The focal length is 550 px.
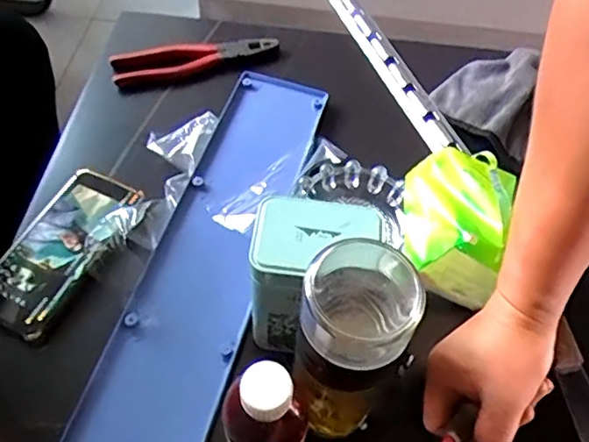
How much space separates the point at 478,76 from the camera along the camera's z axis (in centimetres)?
65.0

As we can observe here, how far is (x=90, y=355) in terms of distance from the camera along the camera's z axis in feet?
1.674

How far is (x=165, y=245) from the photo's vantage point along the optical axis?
498 mm

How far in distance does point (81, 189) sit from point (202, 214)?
0.123 metres

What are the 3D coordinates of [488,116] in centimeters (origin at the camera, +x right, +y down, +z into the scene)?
(21.3, -11.5, 60.9)

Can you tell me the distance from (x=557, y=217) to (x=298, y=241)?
17.1 cm

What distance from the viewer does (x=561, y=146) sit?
33.9 centimetres

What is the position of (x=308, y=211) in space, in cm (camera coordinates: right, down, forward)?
(0.9, -0.6, 38.6)

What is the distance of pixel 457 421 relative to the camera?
15.77 inches

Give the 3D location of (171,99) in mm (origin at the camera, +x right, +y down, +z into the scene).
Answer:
(-145, -143, 653)

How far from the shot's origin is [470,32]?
110.4 cm

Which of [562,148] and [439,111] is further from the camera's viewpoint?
[439,111]

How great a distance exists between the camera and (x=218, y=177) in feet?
1.877

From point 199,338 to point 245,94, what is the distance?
28.6 centimetres

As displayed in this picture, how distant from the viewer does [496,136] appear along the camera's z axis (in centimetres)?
59.2

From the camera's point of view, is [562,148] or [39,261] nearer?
[562,148]

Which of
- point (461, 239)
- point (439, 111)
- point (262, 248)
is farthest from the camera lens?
point (439, 111)

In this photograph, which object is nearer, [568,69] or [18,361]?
[568,69]

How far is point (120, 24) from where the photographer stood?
2.355ft

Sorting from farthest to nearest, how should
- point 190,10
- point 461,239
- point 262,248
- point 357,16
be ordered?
point 190,10, point 357,16, point 461,239, point 262,248

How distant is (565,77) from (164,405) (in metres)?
0.388

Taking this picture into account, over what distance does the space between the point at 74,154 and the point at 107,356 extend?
0.992ft

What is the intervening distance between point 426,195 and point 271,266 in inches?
7.43
